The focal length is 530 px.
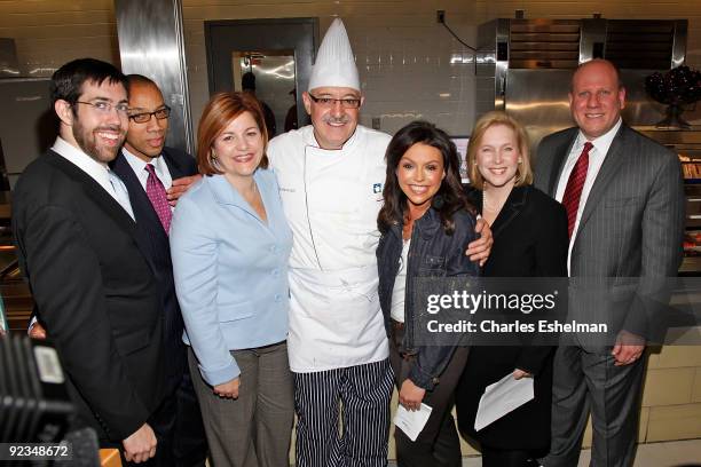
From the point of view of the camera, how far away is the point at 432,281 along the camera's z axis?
1.66 m

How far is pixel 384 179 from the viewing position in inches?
73.4

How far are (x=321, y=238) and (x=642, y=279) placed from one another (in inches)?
44.8

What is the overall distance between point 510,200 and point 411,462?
95 centimetres

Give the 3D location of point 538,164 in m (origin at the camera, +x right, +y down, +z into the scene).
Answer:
(0.76, -0.28, 2.14)

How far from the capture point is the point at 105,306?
1.39 meters

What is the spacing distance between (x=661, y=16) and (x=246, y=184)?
4548 mm

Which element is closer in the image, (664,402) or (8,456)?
(8,456)

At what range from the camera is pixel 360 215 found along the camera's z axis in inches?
72.1

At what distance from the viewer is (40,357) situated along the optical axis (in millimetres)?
414

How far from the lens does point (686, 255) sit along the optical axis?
8.69ft

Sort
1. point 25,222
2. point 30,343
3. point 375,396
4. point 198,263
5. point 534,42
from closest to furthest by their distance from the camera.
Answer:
point 30,343 → point 25,222 → point 198,263 → point 375,396 → point 534,42

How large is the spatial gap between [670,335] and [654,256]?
661mm

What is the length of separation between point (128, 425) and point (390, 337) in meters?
0.86

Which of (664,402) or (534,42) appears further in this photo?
(534,42)

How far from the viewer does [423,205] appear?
174cm

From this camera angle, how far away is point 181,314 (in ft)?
5.73

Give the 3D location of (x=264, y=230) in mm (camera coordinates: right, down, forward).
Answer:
(-272, -9, 1677)

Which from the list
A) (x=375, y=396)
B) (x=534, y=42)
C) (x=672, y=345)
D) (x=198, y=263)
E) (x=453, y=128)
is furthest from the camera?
(x=453, y=128)

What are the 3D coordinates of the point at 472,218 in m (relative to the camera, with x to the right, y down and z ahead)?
(0.39, -0.05, 1.69)

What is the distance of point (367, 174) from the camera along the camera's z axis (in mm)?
1850

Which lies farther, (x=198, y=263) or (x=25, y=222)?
(x=198, y=263)

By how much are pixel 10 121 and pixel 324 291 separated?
3.28m
